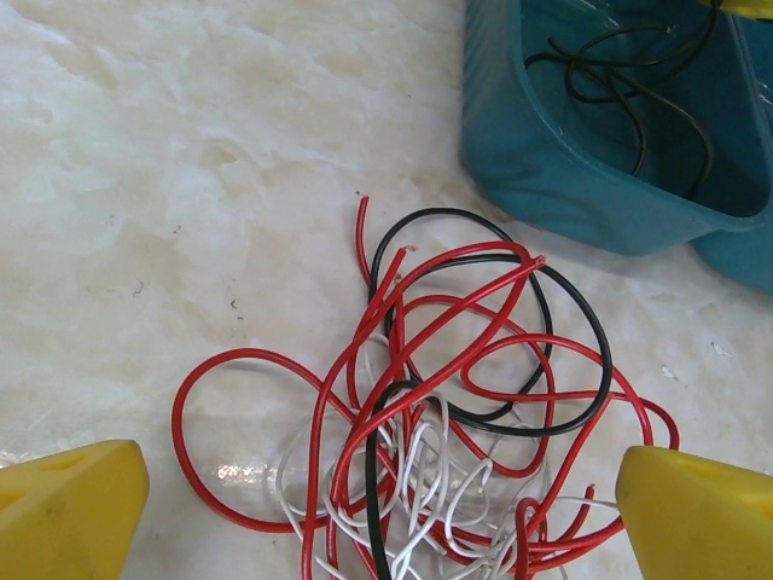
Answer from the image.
in the photo, does the teal plastic tub seen at (x=548, y=156) have to go down or up to get to the teal bin seen at (x=742, y=256)?
down

Tell me whether the teal plastic tub seen at (x=548, y=156) is left or right of the teal bin seen at (x=742, y=256) in the image.
left

Along the gripper's pointing axis, does a displacement of 4 inches bring the fingertips beyond the plane level with the teal plastic tub seen at (x=548, y=156)? Answer yes or no.
no

